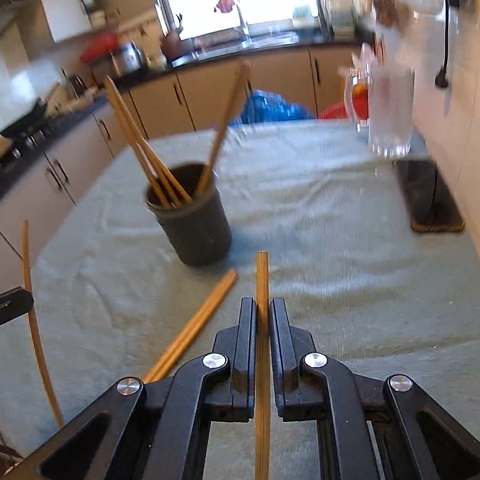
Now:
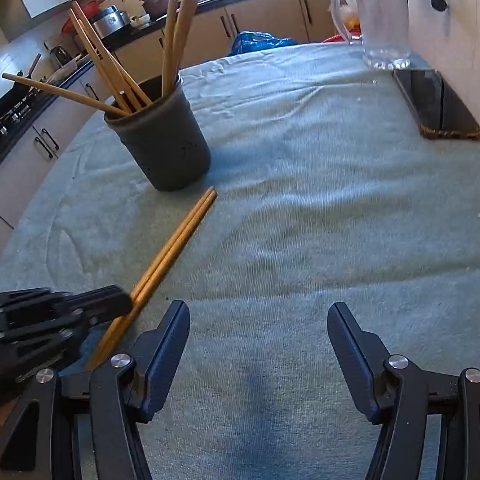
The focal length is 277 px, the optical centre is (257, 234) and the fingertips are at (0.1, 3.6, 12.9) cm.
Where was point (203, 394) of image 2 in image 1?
[226, 436]
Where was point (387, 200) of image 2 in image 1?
[377, 291]
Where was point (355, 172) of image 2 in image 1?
[353, 266]
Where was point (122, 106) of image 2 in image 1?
[158, 191]
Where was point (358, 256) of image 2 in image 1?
[350, 337]
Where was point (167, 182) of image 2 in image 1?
[194, 260]
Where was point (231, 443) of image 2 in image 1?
[248, 472]
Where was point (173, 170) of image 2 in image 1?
[200, 251]
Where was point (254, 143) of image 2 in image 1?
[270, 230]
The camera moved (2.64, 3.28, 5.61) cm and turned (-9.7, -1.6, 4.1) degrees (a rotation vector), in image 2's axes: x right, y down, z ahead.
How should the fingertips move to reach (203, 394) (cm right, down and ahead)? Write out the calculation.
In image 1: (226, 436)
Lens distortion: too large to triangulate
Depth ≈ 15.7 cm
Right of the camera ≈ -3.6 cm
Down from the camera ≈ 10.6 cm
Offset = (right, down, depth) − fingertips = (-3.6, 10.6, 15.7) − (0.1, 3.6, 12.9) = (-3.7, 7.0, 2.8) cm
If I closed now, would that point be between the fingertips? no
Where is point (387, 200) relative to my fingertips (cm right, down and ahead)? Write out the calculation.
In image 1: (377, 291)
Lens distortion: too large to triangulate
Depth ≈ 20.6 cm
Right of the camera ≈ 10.5 cm
Down from the camera ≈ -2.8 cm
Offset = (right, down, depth) − fingertips = (10.5, -2.8, 20.6) − (0.1, 3.6, 12.9) = (10.4, -6.4, 7.7) cm
If I closed now, would that point be between the fingertips? no
